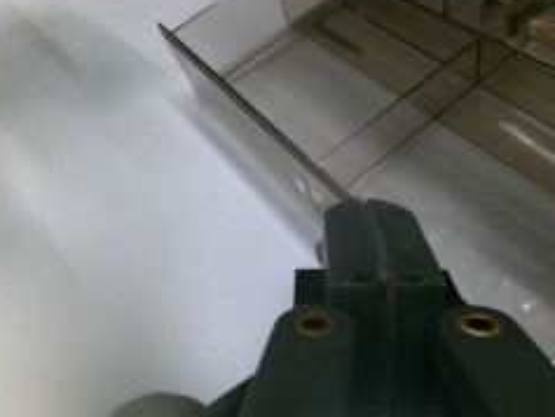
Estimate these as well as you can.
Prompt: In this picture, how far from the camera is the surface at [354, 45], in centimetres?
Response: Maybe 18.6 cm.

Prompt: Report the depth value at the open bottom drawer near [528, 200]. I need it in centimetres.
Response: 13.3 cm from the camera.

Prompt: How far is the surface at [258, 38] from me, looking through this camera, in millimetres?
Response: I'd estimate 206 mm.

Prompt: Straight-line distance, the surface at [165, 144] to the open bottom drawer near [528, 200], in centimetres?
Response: Estimated: 12.1 cm.

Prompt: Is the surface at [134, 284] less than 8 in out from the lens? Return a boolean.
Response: true

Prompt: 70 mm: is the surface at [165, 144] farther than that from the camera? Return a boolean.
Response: true

